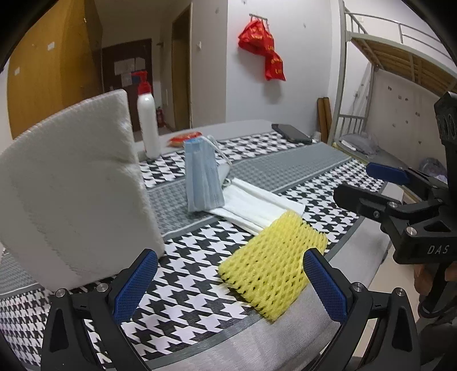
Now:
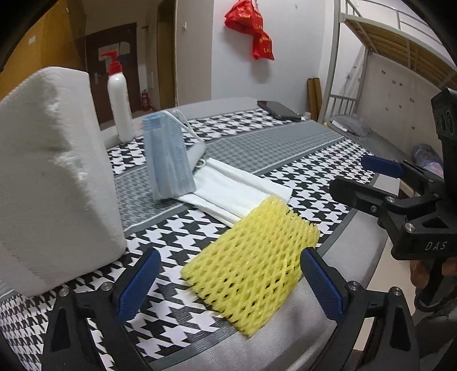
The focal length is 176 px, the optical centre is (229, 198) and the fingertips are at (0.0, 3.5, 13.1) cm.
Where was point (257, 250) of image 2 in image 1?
[278, 252]
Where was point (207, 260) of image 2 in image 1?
[240, 258]
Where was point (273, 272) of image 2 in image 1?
[291, 270]
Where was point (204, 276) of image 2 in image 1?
[237, 271]
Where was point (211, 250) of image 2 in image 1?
[243, 251]
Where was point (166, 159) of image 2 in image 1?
[202, 178]
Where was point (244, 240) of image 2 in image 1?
[268, 244]
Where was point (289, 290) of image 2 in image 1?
[303, 284]
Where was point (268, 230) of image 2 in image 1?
[287, 237]
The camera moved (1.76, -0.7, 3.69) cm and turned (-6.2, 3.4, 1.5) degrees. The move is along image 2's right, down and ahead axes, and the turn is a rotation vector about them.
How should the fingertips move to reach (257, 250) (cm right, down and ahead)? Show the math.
In image 1: (278, 252)
Lens distortion: small
Corrected for the turn = (278, 252) rotated by (6.2, -3.4, -1.5) degrees = (267, 230)
Shift in y = 230 - 250 = -20 px
Pixels from centre = 230 - 198 = 32 px
Depth = (focal length * move down - pixels from centre * move ahead) / shift = (176 * (-0.7) - 32 * 3.69) / (-20) = (-123.2 - 118.08) / (-20) = -241.28 / (-20) = 12.1 cm
Right of the camera = (x - centre x) * depth / focal length = (257 - 229) * 12.1 / 176 = 1.9 cm
Down from the camera = (y - centre y) * depth / focal length = (250 - 198) * 12.1 / 176 = 3.6 cm
From the fingertips = (right, down, depth) - fingertips = (1.9, 3.6, 12.1) - (0.0, 3.5, 13.1) = (1.9, 0.1, -1.0) cm
Would the fingertips close on that exact spot? yes
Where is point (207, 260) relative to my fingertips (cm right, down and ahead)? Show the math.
In image 1: (240, 258)
Lens distortion: small
Corrected for the turn = (240, 258) rotated by (6.2, -3.4, -1.5) degrees = (231, 237)
Shift in x = 231 - 207 = 24 px
Pixels from centre = 231 - 229 = 2 px
Depth = (focal length * move right - pixels from centre * move ahead) / shift = (176 * 1.76 - 2 * 3.69) / 24 = (309.76 - 7.38) / 24 = 302.38 / 24 = 12.6 cm
Right of the camera ≈ -1.7 cm
Down from the camera ≈ 4.6 cm
From the fingertips = (right, down, depth) - fingertips = (-1.7, 4.6, 12.6) - (0.0, 3.5, 13.1) = (-1.7, 1.1, -0.5) cm
Would the fingertips close on that exact spot? maybe
